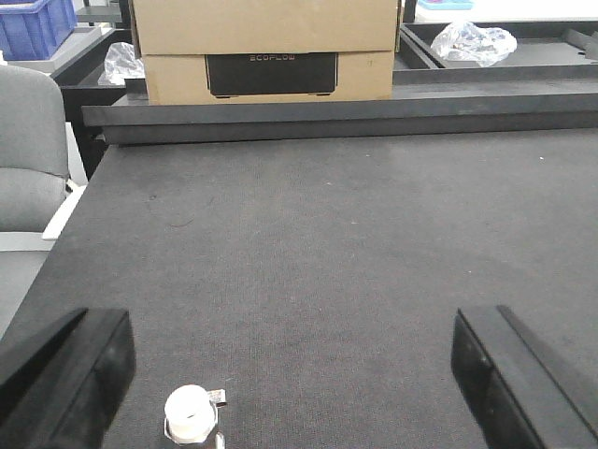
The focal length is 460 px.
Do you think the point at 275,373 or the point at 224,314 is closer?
the point at 275,373

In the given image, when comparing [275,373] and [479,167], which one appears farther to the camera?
[479,167]

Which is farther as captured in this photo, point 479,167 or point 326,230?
point 479,167

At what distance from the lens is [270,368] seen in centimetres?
47.2

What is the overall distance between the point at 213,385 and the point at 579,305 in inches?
16.87

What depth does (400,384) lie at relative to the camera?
45.6cm

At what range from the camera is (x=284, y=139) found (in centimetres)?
90.6

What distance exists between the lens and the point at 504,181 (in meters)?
0.781

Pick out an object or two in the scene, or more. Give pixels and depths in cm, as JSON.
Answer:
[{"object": "rail", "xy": [327, 121], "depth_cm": 89.2}, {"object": "cardboard box", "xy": [266, 38], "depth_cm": 82.3}]

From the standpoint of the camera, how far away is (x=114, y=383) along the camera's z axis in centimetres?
9.7

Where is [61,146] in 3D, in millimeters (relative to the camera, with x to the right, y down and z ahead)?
(-534, -137, 1094)

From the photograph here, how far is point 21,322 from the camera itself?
1.752ft

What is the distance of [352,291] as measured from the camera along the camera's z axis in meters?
0.562

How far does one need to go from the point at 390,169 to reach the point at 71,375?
30.05 inches

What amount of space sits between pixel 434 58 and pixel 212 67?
910 mm

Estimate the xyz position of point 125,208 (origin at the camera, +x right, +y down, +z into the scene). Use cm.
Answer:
(-25.5, 0.6, 72.6)

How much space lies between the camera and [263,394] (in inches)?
17.62

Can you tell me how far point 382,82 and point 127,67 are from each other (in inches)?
33.18
